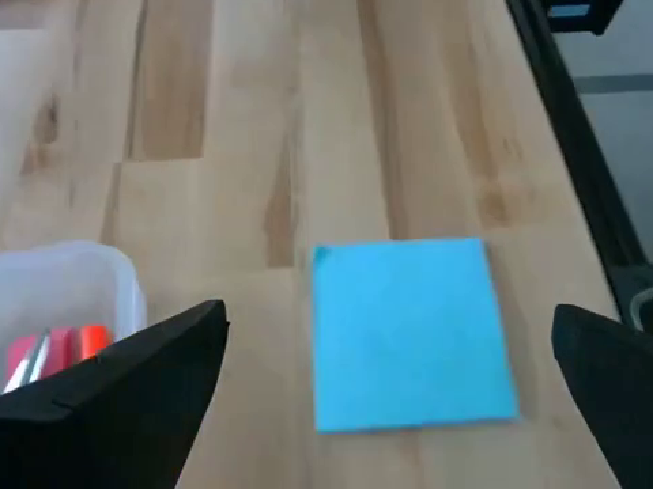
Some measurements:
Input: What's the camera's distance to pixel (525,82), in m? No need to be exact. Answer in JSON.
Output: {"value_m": 0.24}
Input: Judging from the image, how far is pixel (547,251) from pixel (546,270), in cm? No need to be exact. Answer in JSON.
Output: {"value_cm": 1}
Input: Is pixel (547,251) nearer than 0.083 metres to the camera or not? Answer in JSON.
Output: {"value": false}
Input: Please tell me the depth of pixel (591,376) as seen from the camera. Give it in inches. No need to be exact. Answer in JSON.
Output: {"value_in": 3}
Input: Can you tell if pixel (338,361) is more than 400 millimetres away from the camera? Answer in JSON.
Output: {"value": false}
